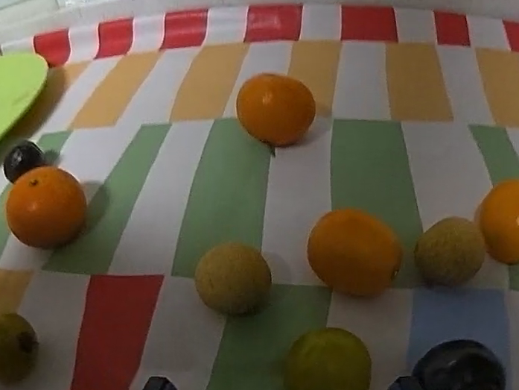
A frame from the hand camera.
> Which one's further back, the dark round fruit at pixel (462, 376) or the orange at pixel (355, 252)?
It's the orange.
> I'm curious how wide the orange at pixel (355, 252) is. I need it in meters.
The orange at pixel (355, 252): about 0.035 m.
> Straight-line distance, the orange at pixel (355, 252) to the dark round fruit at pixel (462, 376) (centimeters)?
Approximately 5.8 cm.
